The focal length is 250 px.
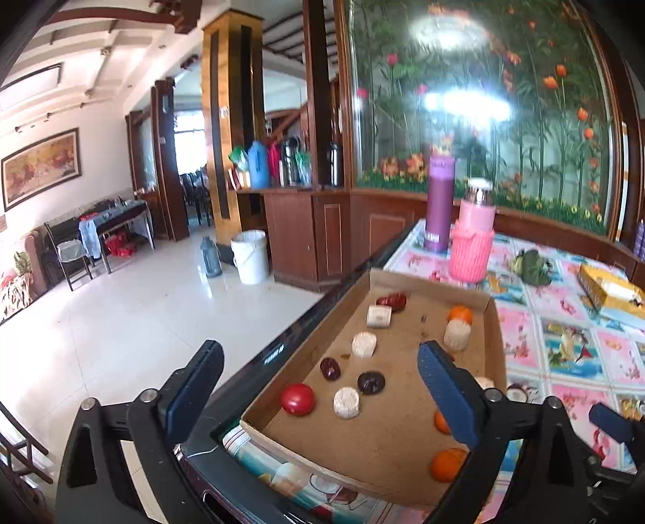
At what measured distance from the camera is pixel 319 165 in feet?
5.17

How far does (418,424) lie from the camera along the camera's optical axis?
0.604 ft

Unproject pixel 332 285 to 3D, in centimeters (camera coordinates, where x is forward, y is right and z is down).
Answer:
(179.6, 8.3, 10.0)

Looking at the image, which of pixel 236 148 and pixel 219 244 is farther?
pixel 219 244

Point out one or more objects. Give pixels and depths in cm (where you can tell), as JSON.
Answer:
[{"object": "table", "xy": [564, 322]}, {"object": "red tomato", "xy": [297, 398], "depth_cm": 20.0}, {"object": "shallow cardboard tray", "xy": [322, 334], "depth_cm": 27.9}]

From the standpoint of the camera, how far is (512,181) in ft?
3.39

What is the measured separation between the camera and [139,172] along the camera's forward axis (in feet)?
11.21

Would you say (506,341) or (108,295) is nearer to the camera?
(506,341)

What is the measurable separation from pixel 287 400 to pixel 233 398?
0.07 metres

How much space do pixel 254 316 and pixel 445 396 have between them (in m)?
1.61

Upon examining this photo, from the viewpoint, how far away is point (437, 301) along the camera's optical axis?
35.0cm

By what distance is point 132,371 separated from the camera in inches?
42.64

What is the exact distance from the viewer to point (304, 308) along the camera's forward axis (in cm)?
165.1

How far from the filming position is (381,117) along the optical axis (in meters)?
1.28

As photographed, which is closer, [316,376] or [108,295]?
[316,376]

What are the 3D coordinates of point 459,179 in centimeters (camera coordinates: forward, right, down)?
(121.9, 80.8, -54.0)

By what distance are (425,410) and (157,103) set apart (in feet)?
13.24

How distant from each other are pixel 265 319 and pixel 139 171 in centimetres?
414.8
